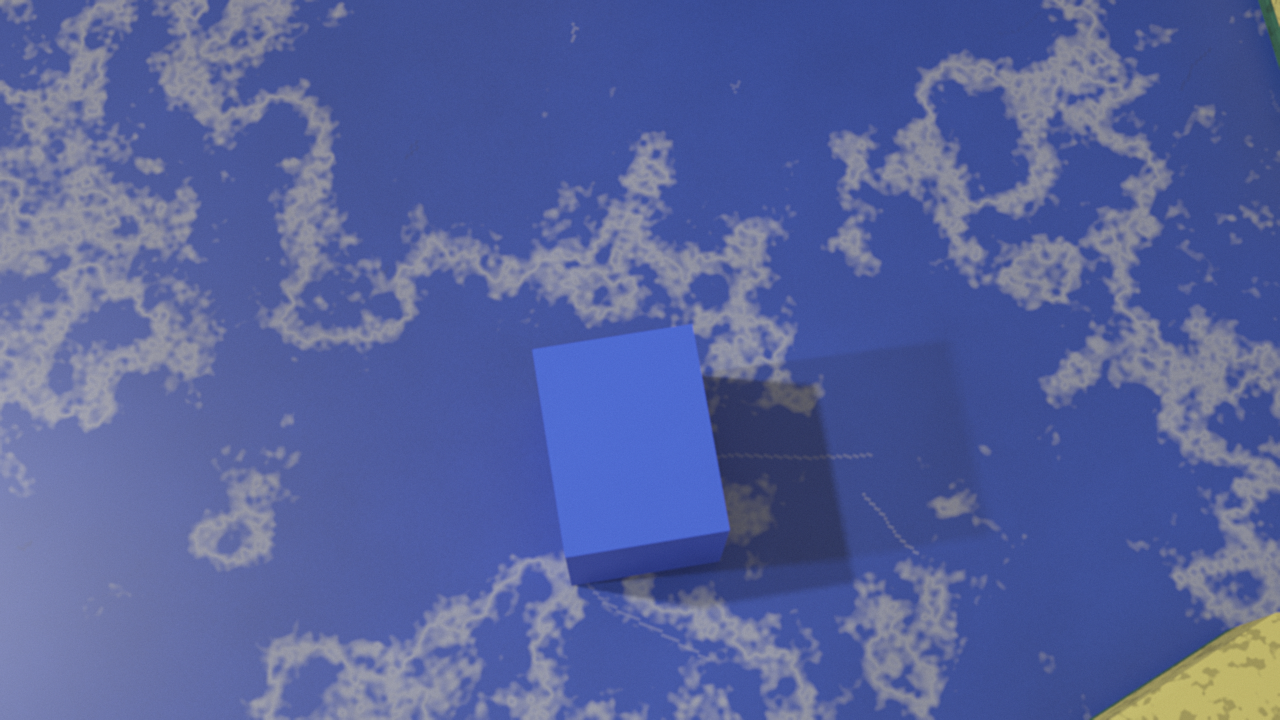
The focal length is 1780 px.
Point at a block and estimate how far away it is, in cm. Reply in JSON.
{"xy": [631, 454], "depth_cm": 37.9}
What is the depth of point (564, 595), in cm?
41.5
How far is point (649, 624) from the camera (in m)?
0.413
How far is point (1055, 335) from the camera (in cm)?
43.2
